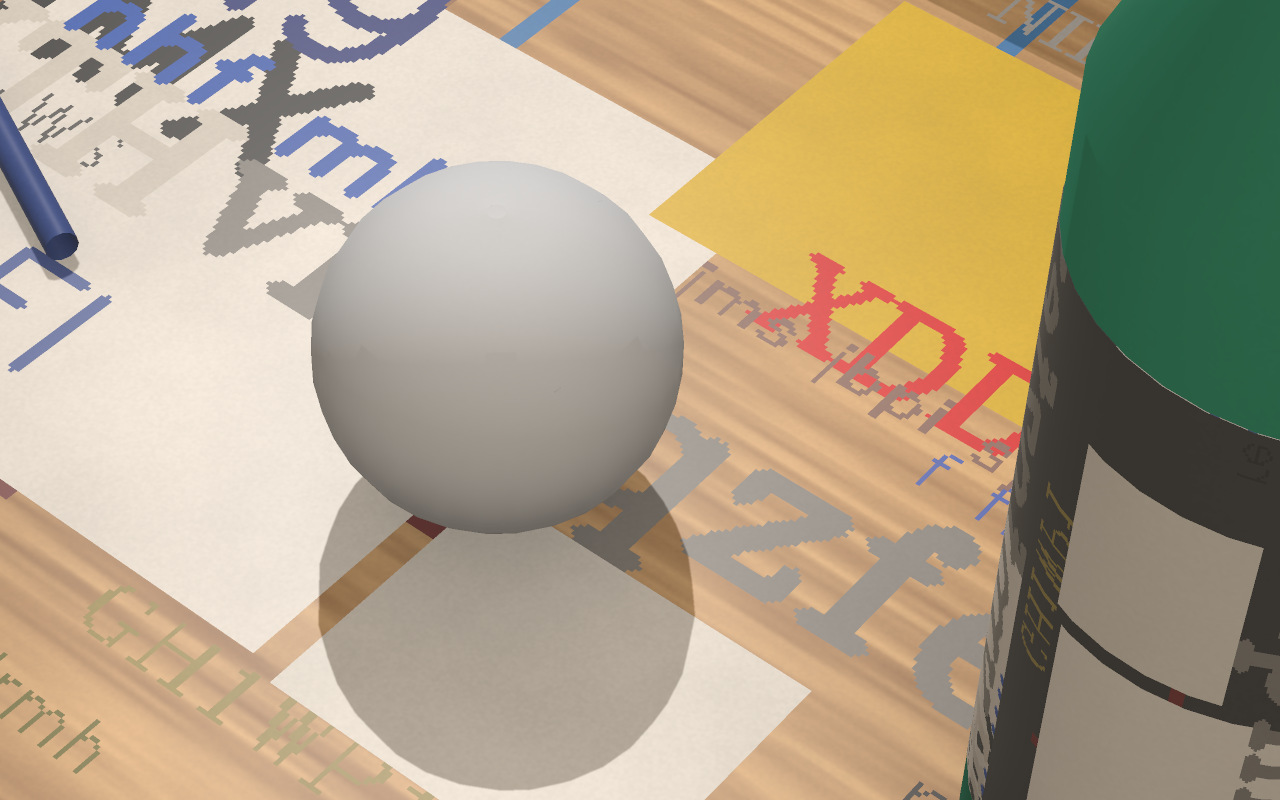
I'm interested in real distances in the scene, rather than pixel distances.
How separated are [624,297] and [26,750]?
0.101 metres

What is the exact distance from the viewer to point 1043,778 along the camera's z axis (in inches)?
14.75

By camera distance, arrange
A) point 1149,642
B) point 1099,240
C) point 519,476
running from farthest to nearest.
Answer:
1. point 519,476
2. point 1149,642
3. point 1099,240

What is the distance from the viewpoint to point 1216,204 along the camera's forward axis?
0.304 meters

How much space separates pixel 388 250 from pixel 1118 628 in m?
0.122

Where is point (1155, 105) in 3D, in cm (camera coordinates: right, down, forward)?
(5.1, -2.9, 31.0)

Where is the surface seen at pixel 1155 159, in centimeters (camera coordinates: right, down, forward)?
(5.1, -2.4, 30.9)

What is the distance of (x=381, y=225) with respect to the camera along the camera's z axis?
425mm

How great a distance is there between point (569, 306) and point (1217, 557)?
0.374 feet

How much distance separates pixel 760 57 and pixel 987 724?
0.168 m

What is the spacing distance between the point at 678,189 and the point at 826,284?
31mm

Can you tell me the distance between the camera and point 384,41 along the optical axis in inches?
20.61

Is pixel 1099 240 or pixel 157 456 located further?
pixel 157 456

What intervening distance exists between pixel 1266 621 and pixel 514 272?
0.402 ft

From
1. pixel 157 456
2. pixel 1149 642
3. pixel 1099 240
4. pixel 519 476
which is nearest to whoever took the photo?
pixel 1099 240

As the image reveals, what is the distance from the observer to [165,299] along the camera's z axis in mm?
480

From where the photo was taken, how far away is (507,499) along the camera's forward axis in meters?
0.422

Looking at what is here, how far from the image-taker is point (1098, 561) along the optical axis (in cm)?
34.4

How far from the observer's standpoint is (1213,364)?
0.313 metres

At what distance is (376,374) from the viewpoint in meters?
0.417

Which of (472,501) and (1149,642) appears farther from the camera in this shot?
(472,501)

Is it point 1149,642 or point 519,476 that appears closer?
point 1149,642

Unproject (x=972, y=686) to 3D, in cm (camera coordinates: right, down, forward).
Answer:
(4.6, 4.0, 43.2)
